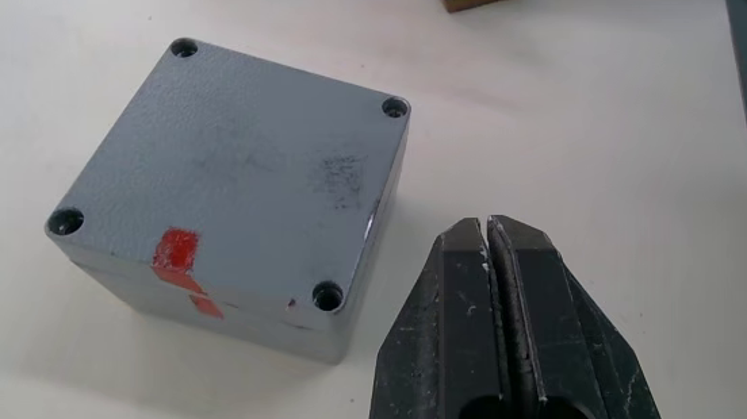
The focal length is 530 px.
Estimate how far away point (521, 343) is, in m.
0.065
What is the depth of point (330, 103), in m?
0.160
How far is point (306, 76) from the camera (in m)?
0.164
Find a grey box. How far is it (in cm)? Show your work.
Position in the image: (223, 210)
Edge pixels: (94, 154), (376, 234)
Size in the image = √((376 − 94)² + (234 − 154)²) = 293 px
True size ≈ 7.7 cm
Distance from the camera = focal length × true size ÷ size in the image = 530 × 7.7 ÷ 293 = 13.9 cm
